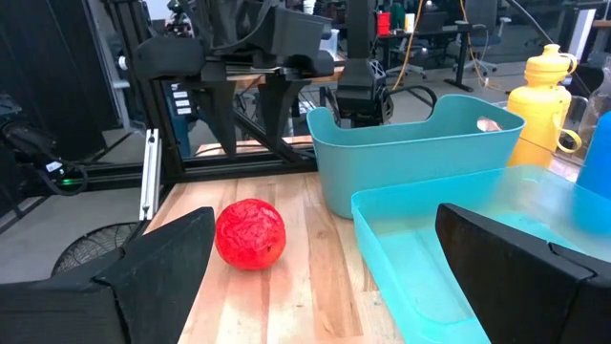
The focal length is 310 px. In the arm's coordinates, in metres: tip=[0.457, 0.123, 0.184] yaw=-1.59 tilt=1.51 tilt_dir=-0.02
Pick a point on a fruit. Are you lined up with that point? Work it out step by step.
Fruit: pixel (250, 234)
Spot straight below the gripper: below the picture
Offset right in the picture ≈ -0.080 m
Offset up in the picture ≈ 0.175 m
Picture right, in the arm's axes = (cos(yaw), sin(yaw)) = (cos(-1.59), sin(-1.59)) = (-0.019, -1.000)
Picture up, in the arm's axes = (-sin(yaw), cos(yaw)) = (1.000, -0.019)
Move = offset right × picture right + offset up × picture up = -0.080 × (-0.019, -1.000) + 0.175 × (1.000, -0.019) = (0.177, 0.077) m
Target = tip + move = (0.457, 0.123) + (0.177, 0.077) = (0.634, 0.200) m
Length of the move = √(0.177² + 0.077²) = 0.193 m
Lined up (within 0.02 m)? 0.193 ≥ 0.02, so no
